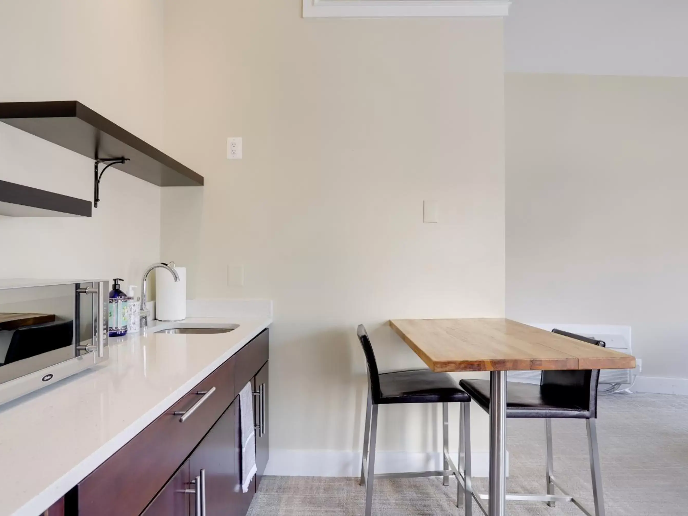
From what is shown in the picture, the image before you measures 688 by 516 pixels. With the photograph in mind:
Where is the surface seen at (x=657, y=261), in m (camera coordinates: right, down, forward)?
(2.74, 0.04, 3.63)

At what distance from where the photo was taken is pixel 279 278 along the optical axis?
219 centimetres

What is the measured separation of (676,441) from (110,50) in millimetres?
3872

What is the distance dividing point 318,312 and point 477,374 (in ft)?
3.08

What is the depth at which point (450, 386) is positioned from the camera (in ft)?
5.85

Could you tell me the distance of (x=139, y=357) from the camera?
1258mm

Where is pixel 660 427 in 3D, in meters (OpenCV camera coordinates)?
(2.22, 1.19, 2.92)

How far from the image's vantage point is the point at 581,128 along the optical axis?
3.66 metres

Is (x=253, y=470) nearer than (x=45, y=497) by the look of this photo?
No

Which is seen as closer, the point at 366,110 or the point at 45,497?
the point at 45,497

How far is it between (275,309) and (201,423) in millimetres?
1068

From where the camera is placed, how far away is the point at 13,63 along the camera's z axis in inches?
45.5

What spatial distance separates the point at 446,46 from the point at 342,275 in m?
1.36

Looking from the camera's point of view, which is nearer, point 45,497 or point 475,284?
point 45,497

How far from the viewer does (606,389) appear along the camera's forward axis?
12.1ft

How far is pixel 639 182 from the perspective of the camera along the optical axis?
364 centimetres

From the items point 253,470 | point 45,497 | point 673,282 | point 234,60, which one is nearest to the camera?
point 45,497

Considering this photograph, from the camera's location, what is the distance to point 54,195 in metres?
0.99

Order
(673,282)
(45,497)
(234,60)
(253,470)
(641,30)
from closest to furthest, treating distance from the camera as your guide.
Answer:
(45,497), (253,470), (234,60), (641,30), (673,282)

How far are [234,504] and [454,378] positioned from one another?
50.5 inches

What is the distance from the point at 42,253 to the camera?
1.27 m

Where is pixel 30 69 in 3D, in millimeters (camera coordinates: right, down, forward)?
(-967, -580, 1218)

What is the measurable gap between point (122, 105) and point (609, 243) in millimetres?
3863
